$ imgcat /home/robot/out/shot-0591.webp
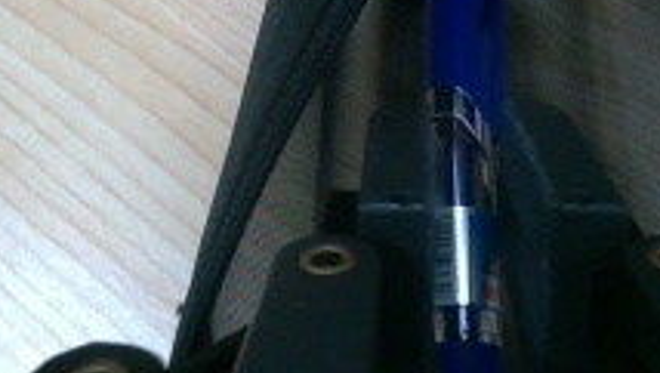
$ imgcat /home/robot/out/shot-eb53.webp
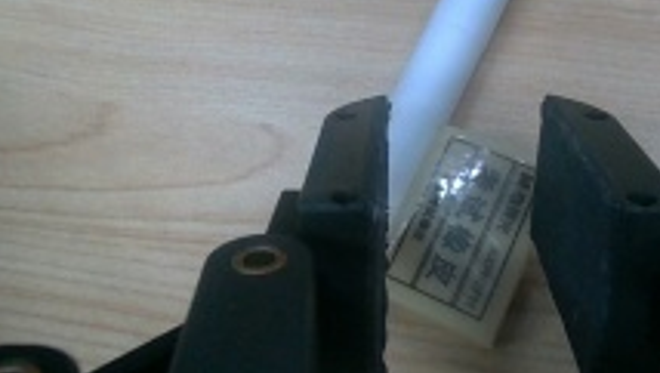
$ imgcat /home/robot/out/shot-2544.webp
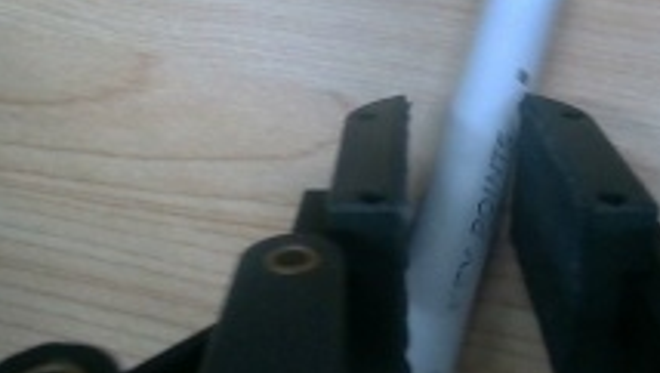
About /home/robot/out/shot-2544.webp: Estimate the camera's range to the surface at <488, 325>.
10 cm
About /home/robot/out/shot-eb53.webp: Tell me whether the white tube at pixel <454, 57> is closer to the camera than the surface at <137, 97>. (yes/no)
Yes
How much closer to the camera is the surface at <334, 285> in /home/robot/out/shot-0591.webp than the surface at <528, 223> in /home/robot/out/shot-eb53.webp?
4 cm
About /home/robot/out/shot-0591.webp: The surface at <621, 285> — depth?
7 cm
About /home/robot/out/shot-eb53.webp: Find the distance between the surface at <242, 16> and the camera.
15 cm
